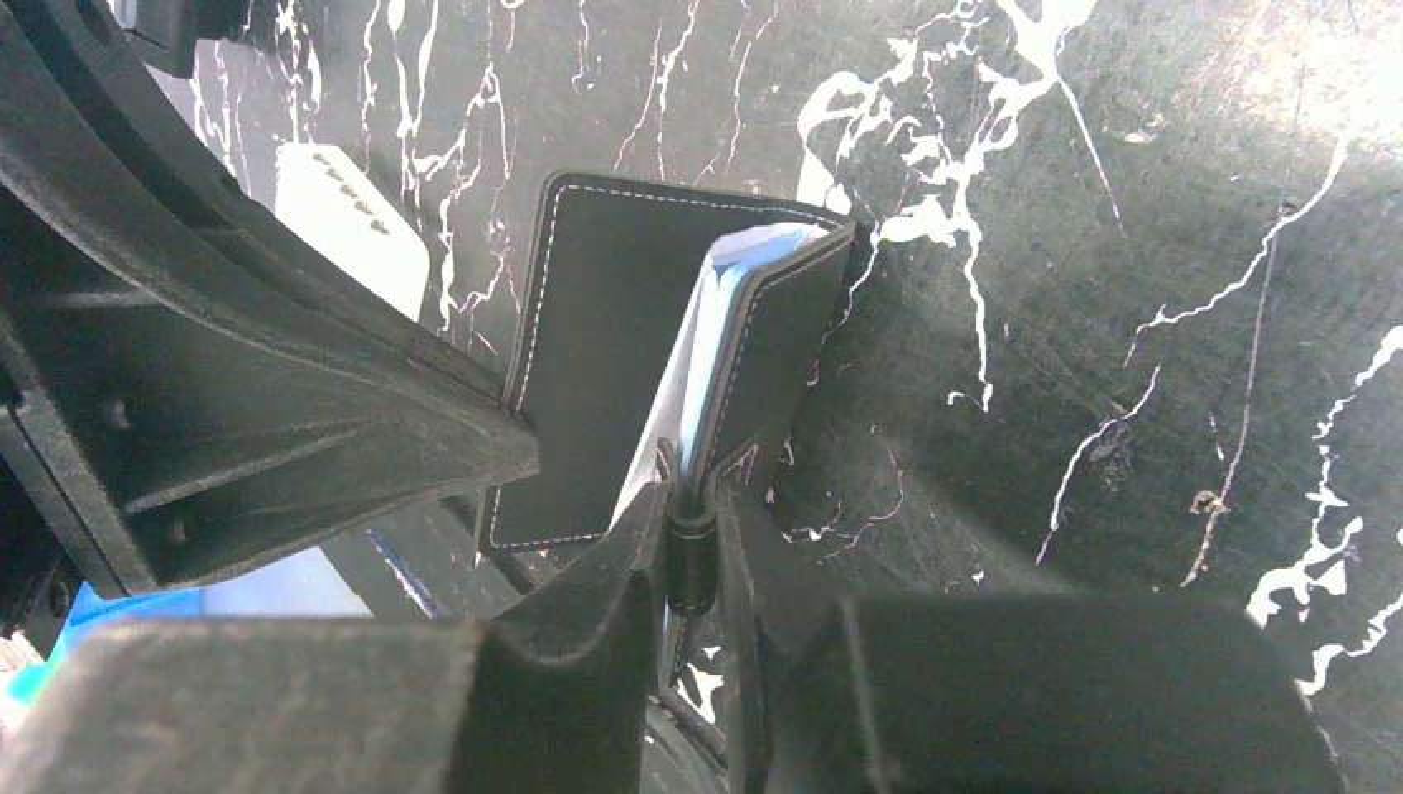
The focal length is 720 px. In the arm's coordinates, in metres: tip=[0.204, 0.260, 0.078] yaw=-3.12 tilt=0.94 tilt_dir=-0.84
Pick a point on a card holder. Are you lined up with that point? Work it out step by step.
Card holder: pixel (626, 232)
Where the gripper would land if lowered vertically: (851, 434)
Gap right in the picture ≈ -0.020 m
Gap up in the picture ≈ 0.053 m
Picture right, in the arm's axes = (cos(yaw), sin(yaw)) = (cos(-3.12), sin(-3.12)) = (-1.000, -0.022)
Picture up, in the arm's axes = (-sin(yaw), cos(yaw)) = (0.022, -1.000)
Move = gap right × picture right + gap up × picture up = -0.020 × (-1.000, -0.022) + 0.053 × (0.022, -1.000) = (0.021, -0.053) m
Target = tip + move = (0.204, 0.260) + (0.021, -0.053) = (0.225, 0.207) m
Length of the move = √(0.021² + (-0.053)²) = 0.057 m
Lined up (within 0.02 m)? 0.057 ≥ 0.02, so no
